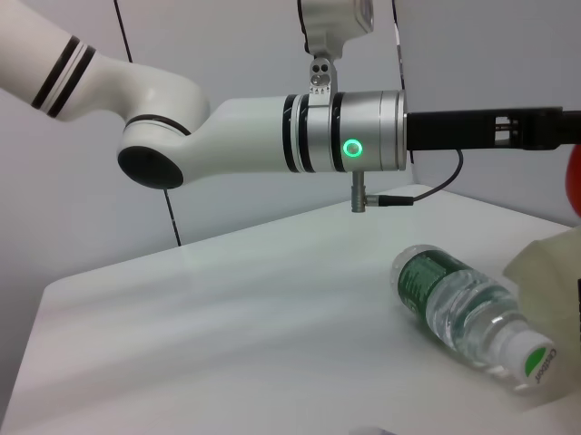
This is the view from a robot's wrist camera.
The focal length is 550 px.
[request] Depth check: which is nearer the camera, the surface at (33, 412) or the surface at (379, 43)?
[reply] surface at (33, 412)
[request] Depth to the surface at (249, 80), please. Use centimeters.
[reply] 82.3
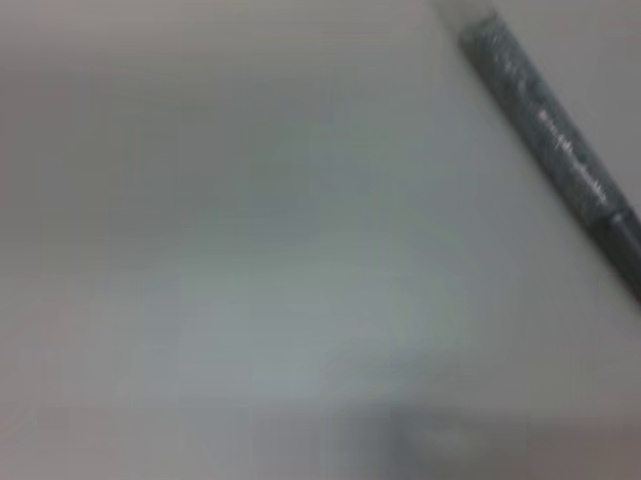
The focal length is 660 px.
[request] Depth check: which is nearer the camera, the surface at (252, 107) or the surface at (26, 420)?
[reply] surface at (26, 420)
[request] Depth to the surface at (397, 199), please. Use centimeters.
[reply] 22.7
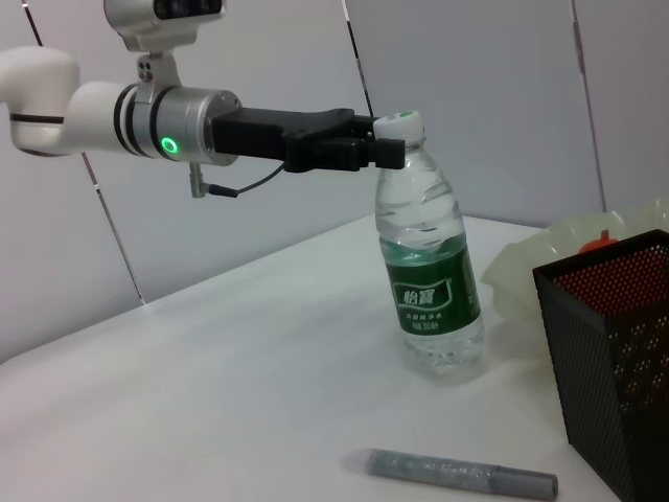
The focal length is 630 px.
[request] Depth check: which is nearer the camera, the surface at (172, 392) or the surface at (478, 114)?
[reply] surface at (172, 392)
[request] Depth to the surface at (198, 123), please. Use centimeters.
[reply] 46.0
